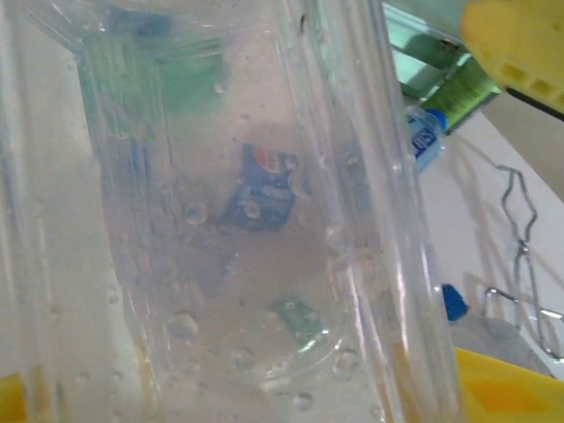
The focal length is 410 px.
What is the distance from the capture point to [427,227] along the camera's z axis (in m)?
0.395

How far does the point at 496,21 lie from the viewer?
158 millimetres

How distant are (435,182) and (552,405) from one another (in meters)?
0.402

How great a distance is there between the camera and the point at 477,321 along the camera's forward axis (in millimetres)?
367

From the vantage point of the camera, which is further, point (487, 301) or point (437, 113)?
point (437, 113)

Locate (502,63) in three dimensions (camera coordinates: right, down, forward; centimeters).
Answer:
(8.5, -5.7, 15.9)

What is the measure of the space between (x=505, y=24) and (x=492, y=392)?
14.3cm

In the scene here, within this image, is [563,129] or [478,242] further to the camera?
[563,129]

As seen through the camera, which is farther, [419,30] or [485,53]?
[419,30]

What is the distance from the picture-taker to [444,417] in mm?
64

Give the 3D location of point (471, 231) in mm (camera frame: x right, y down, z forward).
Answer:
(195, 20, 427)

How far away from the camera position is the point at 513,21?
15.7 cm

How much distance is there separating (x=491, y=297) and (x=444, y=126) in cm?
18.5

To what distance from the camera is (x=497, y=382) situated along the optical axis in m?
0.072

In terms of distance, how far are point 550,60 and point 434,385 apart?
0.141 metres

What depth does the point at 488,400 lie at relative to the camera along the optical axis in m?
0.072

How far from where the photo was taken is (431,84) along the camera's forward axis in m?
0.461
